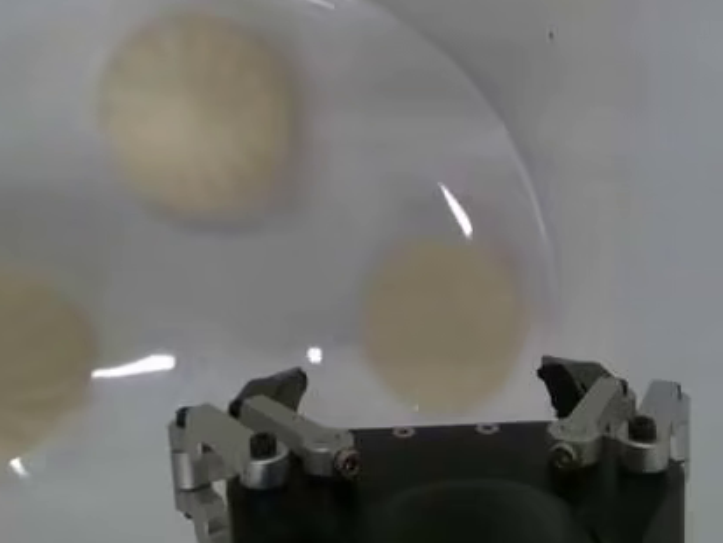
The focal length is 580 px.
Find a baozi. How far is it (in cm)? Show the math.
Position in the image: (440, 321)
Opposite edges: (443, 242), (443, 410)
Span in the image = 410 − 242 = 168 px
Real span ≈ 8.6 cm
Depth = focal length × real span / span in the image = 580 × 8.6 / 168 = 29.7 cm
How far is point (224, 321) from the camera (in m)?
0.261
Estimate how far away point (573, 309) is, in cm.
32.0
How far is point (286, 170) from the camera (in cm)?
26.9
